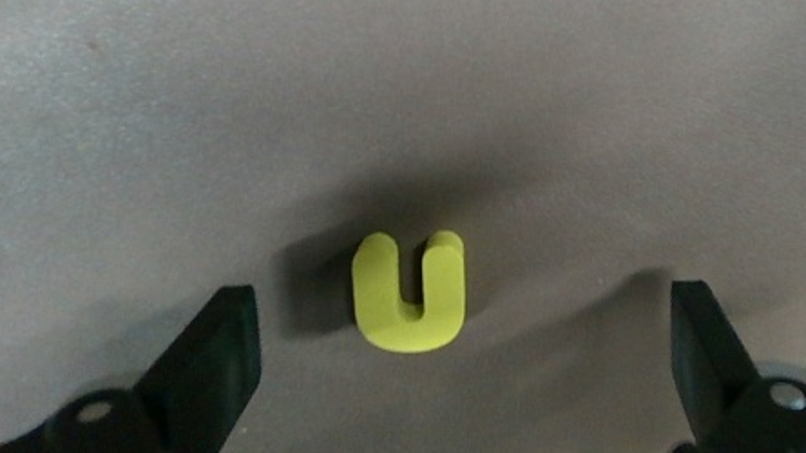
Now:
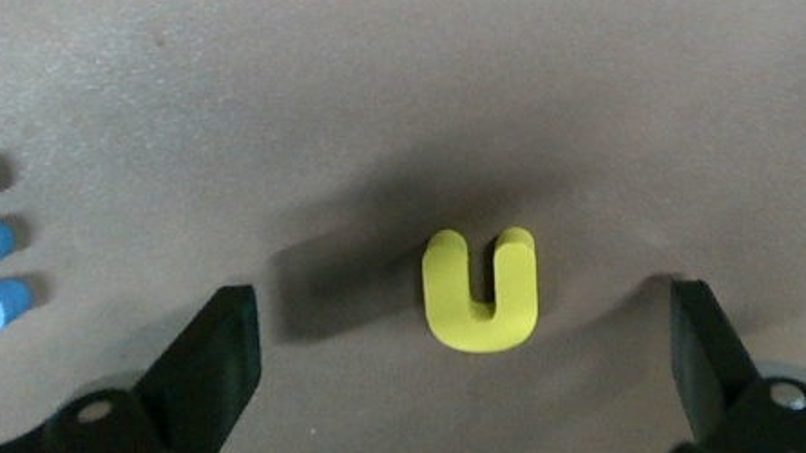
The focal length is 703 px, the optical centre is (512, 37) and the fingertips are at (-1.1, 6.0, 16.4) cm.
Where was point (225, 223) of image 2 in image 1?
[157, 225]
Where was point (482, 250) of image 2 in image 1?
[412, 253]
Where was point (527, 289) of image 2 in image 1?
[455, 290]
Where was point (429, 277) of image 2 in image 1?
[360, 280]
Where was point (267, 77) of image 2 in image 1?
[200, 80]
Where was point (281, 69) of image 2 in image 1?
[215, 74]
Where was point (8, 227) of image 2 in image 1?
out of view
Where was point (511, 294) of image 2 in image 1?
[439, 296]
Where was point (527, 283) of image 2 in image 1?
[455, 285]
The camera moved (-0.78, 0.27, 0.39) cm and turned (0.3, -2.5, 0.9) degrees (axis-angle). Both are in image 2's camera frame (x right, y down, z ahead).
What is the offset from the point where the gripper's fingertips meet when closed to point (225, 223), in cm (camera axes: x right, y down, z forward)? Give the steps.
Match in image 1: (157, 225)
Lens distortion: small
Corrected for the turn = (157, 225) rotated by (-0.3, 2.5, -0.9) degrees = (197, 230)
Parallax in x = 197 - 225 = -28 px
Pixels from centre = 197 - 512 = -315 px
Depth = (focal length * move right - pixels from centre * move ahead) / parallax = (703 * (-0.78) - (-315) * 0.39) / (-28) = (-548.34 - (-122.85)) / (-28) = -425.49 / (-28) = 15.2 cm
Right of the camera = (x - centre x) * depth / focal length = (225 - 512) * 15.2 / 703 = -6.2 cm
Down from the camera = (y - centre y) * depth / focal length = (223 - 37) * 15.2 / 703 = 4.0 cm
Offset = (right, down, depth) - fingertips = (-6.2, 4.0, 15.2) - (-1.1, 6.0, 16.4) = (-5.1, -2.0, -1.2) cm
Would the fingertips close on that exact spot? no
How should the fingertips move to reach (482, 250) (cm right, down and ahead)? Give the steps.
Match in image 1: (412, 253)
Lens distortion: small
Corrected for the turn = (412, 253) rotated by (-0.3, 2.5, -0.9) degrees = (446, 257)
Parallax in x = 446 - 482 = -36 px
Pixels from centre = 446 - 512 = -66 px
Depth = (focal length * move right - pixels from centre * move ahead) / parallax = (703 * (-0.78) - (-66) * 0.39) / (-36) = (-548.34 - (-25.74)) / (-36) = -522.6 / (-36) = 14.5 cm
Right of the camera = (x - centre x) * depth / focal length = (482 - 512) * 14.5 / 703 = -0.6 cm
Down from the camera = (y - centre y) * depth / focal length = (250 - 37) * 14.5 / 703 = 4.4 cm
Offset = (right, down, depth) - fingertips = (-0.6, 4.4, 14.5) - (-1.1, 6.0, 16.4) = (0.5, -1.6, -1.9) cm
Would the fingertips close on that exact spot? maybe
